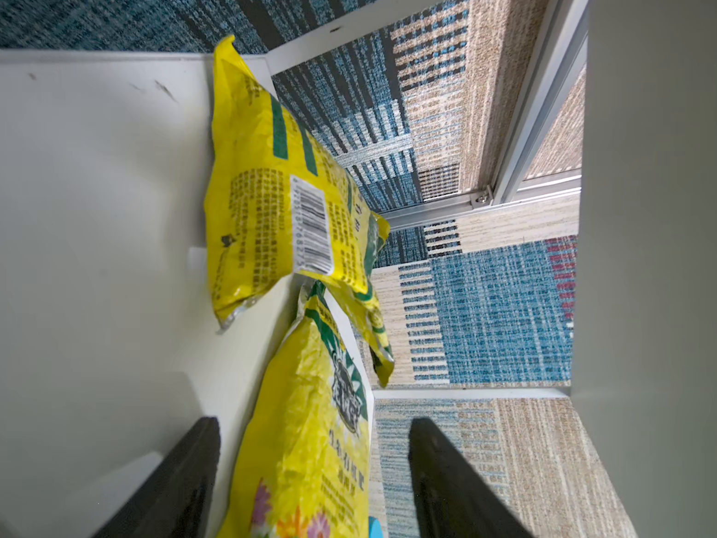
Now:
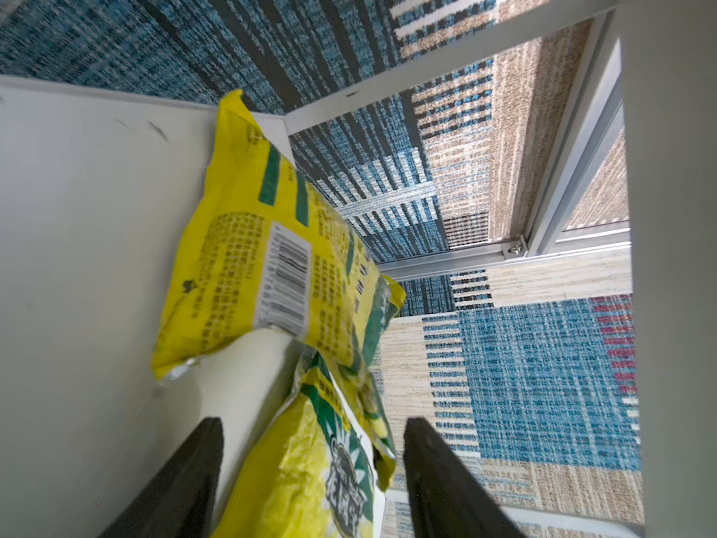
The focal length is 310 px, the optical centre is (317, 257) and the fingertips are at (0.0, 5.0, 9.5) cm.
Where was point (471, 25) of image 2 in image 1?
out of view
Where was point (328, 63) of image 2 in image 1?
[315, 12]
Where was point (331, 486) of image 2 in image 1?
[335, 390]
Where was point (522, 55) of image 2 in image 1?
[494, 6]
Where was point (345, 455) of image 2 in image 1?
[343, 369]
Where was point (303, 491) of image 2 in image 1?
[317, 390]
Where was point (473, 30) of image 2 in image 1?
out of view
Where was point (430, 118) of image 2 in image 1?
[410, 69]
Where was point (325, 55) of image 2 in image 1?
[313, 3]
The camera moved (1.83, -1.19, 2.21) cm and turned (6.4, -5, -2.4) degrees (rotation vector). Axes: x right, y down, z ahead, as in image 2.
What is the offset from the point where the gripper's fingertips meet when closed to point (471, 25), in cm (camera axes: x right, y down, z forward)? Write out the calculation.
In image 1: out of view, so can't triangulate
Depth: about 19.8 cm
Right of the camera: about 9.9 cm
Down from the camera: about -14.0 cm
From the fingertips = (right, down, depth) - fingertips = (9.9, -14.0, 19.8) - (0.0, 5.0, 9.5) = (9.9, -19.0, 10.3) cm
Between the fingers? no
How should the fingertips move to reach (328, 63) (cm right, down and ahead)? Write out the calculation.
In image 1: (315, 12)
Lens distortion: small
Without the rotation = (315, 12) rotated by (-6.4, 5, 2.4) degrees = (350, 64)
Shift in x = 350 - 328 = 22 px
Pixels from centre = 350 - 317 = 33 px
Depth = (focal length * move right - pixels from centre * move ahead) / shift = (310 * 1.83 - 33 * 2.21) / 22 = (567.3 - 72.93) / 22 = 494.37 / 22 = 22.5 cm
Right of the camera: about 0.8 cm
Down from the camera: about -13.2 cm
From the fingertips = (right, down, depth) - fingertips = (0.8, -13.2, 22.5) - (0.0, 5.0, 9.5) = (0.8, -18.2, 13.0) cm
Between the fingers? no
